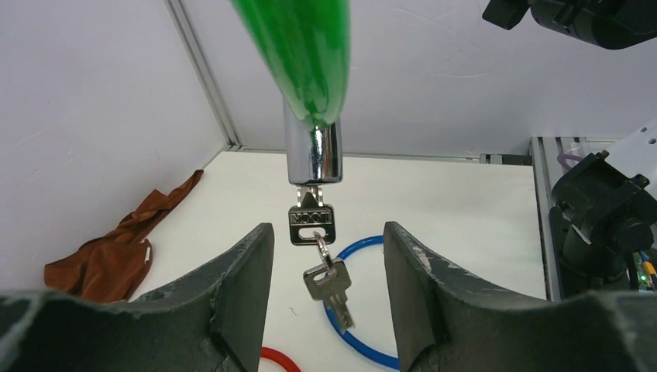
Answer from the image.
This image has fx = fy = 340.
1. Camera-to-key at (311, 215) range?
12.8 centimeters
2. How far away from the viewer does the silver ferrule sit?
11.8 centimeters
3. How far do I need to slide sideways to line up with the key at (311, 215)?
left by 0.7 centimeters
